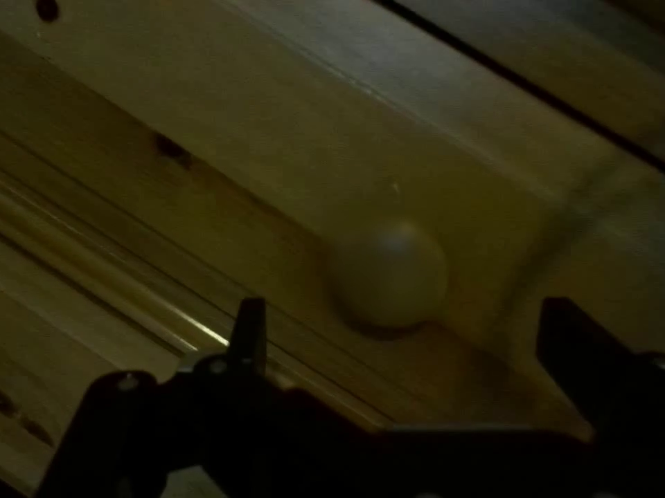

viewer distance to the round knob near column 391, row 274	201 mm
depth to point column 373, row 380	229 mm
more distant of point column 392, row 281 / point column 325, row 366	Point column 325, row 366
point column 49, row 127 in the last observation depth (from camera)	220 mm
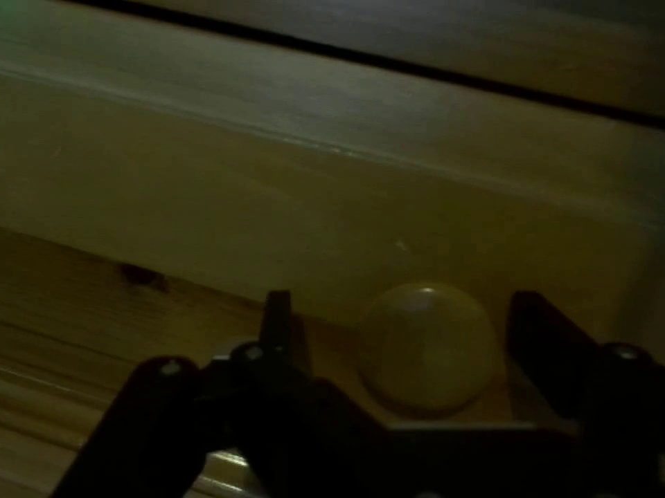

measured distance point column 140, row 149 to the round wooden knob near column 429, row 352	116 mm
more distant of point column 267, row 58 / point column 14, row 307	Point column 14, row 307
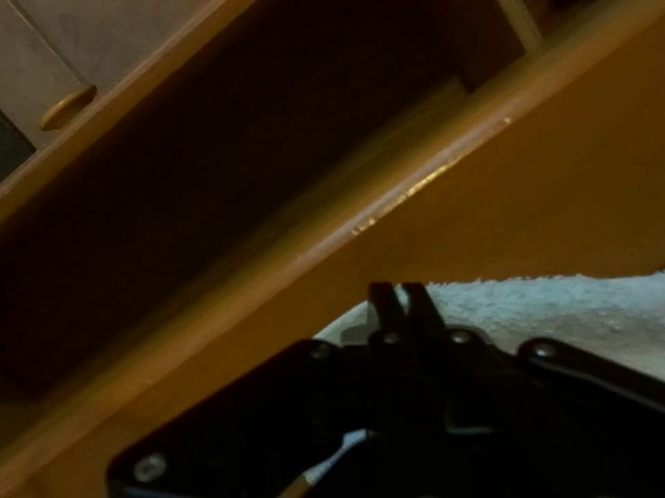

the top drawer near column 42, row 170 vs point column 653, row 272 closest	Point column 653, row 272
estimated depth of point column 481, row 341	129 mm
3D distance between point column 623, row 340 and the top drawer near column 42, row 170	281 mm
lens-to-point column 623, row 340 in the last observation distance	167 mm
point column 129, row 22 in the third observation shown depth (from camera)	938 mm
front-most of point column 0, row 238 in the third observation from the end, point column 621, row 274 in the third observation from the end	Point column 621, row 274 in the third observation from the end
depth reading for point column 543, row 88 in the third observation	169 mm
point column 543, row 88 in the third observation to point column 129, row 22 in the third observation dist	966 mm
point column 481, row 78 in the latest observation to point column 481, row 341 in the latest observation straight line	276 mm
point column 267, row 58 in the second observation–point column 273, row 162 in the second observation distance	31 mm
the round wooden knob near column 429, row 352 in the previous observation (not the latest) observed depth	169 mm
